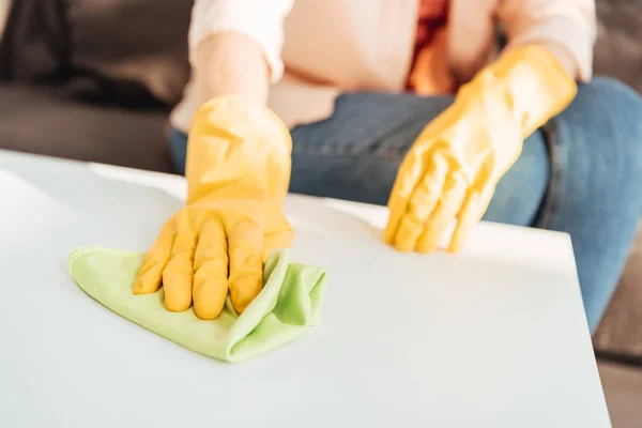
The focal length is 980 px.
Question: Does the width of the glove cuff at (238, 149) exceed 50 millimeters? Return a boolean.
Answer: True

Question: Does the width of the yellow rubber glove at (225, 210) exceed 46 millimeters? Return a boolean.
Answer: True

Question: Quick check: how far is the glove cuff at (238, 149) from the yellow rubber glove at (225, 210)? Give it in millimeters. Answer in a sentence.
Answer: A string stretched from the glove cuff at (238, 149) to the yellow rubber glove at (225, 210) would measure 94 millimeters.

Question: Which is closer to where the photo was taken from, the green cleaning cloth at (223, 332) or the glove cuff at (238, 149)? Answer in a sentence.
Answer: Looking at the green cleaning cloth at (223, 332) and the glove cuff at (238, 149), what sits nearer the lens is the green cleaning cloth.

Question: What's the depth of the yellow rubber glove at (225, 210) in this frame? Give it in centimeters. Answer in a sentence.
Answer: Along the camera's viewing axis, the yellow rubber glove at (225, 210) is 98.3 centimeters out.

